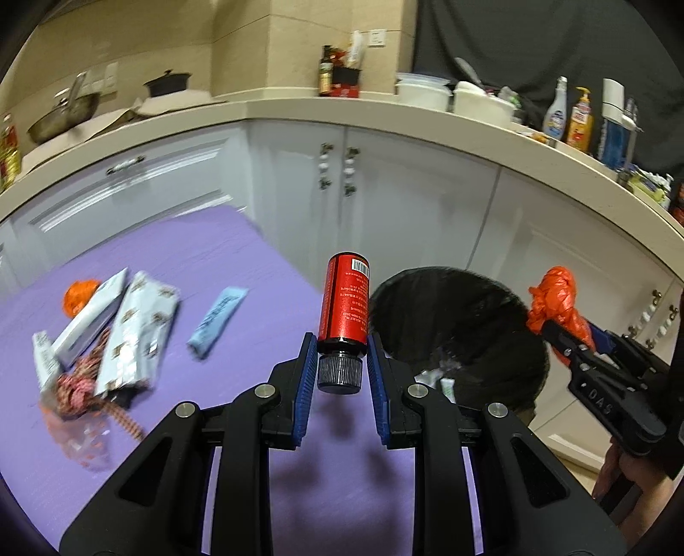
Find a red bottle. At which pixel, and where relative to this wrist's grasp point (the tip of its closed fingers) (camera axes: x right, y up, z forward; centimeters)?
(347, 306), offset (0.2, 2.1, -0.7)

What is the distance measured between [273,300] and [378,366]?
0.537ft

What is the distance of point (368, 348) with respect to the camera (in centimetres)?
11.5

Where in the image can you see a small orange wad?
(79,294)

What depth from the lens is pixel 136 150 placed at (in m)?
0.472

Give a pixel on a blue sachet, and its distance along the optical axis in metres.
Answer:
(218, 321), 0.196 metres

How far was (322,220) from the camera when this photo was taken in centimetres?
71.1

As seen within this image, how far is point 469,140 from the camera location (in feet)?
1.174

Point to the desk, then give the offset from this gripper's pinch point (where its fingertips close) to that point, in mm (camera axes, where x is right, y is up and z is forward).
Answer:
(240,273), offset (-109, 38, 132)

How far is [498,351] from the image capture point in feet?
1.279

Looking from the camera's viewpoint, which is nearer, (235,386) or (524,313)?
(235,386)

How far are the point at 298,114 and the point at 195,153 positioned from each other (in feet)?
1.098

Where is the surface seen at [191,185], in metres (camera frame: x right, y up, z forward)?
(-0.463, 0.276, 0.672)

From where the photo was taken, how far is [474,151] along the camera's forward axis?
1.189 ft

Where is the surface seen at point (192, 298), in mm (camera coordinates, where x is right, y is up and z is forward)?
(-148, -21, 226)

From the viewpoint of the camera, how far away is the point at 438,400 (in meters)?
0.072

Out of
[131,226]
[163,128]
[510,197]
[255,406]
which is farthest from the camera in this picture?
[131,226]

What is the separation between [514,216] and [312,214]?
52.3 centimetres

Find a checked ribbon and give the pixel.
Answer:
(81, 385)

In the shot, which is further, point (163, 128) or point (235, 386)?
point (163, 128)

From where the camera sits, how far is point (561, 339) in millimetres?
141

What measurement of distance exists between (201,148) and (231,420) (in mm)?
815
